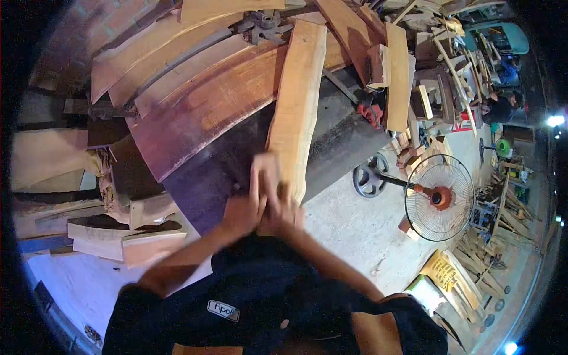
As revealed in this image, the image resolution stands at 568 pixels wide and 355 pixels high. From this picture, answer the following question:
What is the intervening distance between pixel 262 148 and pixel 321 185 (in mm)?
193

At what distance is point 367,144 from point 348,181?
2.847ft

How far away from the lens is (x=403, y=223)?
1.578 metres

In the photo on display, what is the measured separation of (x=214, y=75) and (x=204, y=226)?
0.390 meters

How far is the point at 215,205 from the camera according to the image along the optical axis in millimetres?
440

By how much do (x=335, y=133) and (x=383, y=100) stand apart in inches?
7.91

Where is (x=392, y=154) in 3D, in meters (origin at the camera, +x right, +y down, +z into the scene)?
(0.909, -0.217, 1.418)

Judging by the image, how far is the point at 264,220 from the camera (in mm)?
393

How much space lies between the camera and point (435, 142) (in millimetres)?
1450

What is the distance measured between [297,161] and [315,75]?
0.757 ft

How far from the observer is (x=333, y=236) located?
1424 mm

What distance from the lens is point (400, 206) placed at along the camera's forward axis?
1531 millimetres

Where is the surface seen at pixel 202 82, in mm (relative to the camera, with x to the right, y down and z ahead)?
(-210, -233, 360)

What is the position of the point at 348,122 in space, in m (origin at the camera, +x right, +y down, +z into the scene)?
(0.168, -0.162, 0.488)

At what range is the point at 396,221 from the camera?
1.560 meters

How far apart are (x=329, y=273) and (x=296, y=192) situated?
0.217m

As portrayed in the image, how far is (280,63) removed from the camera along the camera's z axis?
1.306 feet

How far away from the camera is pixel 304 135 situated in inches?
17.34
